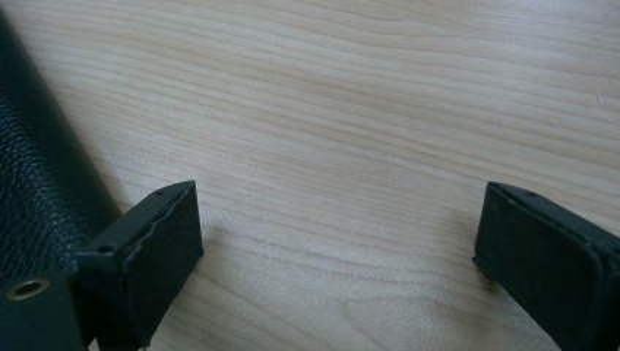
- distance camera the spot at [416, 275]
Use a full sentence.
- The spot at [416, 275] appears at a camera distance of 4 inches.
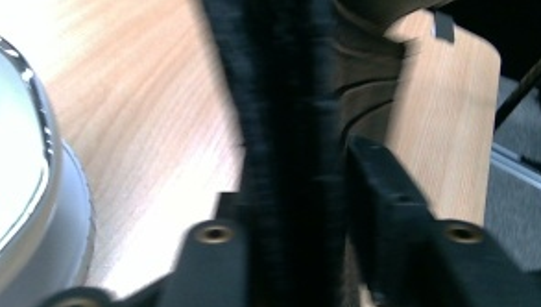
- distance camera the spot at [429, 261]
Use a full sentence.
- The spot at [429, 261] appears at a camera distance of 3 inches.
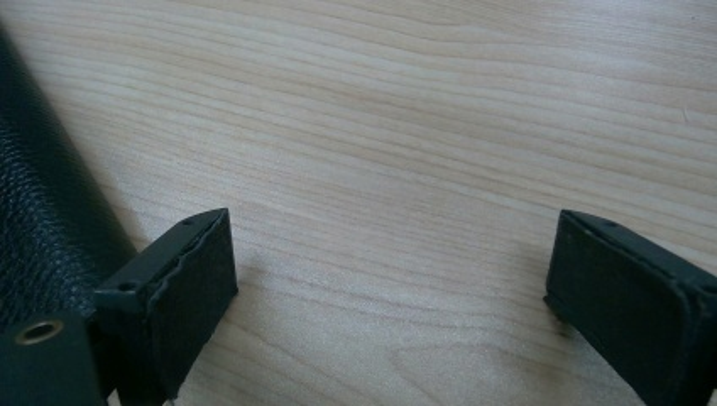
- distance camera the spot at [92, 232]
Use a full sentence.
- The spot at [92, 232] appears at a camera distance of 3 inches.
